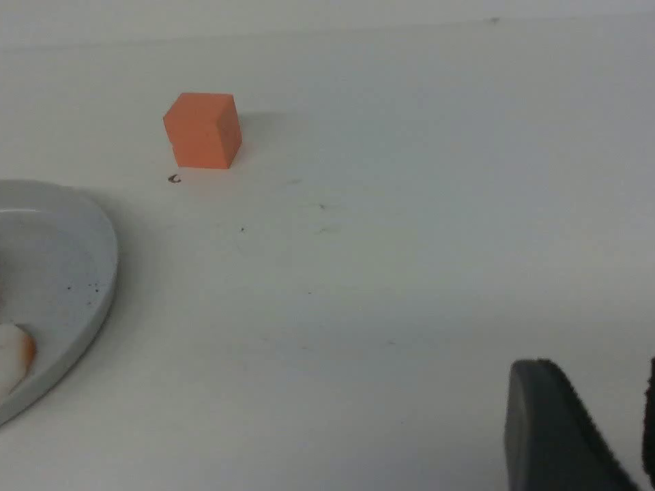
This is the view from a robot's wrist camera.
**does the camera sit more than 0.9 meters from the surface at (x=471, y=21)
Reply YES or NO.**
NO

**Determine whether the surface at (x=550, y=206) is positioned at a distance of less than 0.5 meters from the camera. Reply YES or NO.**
YES

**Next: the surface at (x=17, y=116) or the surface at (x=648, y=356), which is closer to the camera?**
The surface at (x=648, y=356)

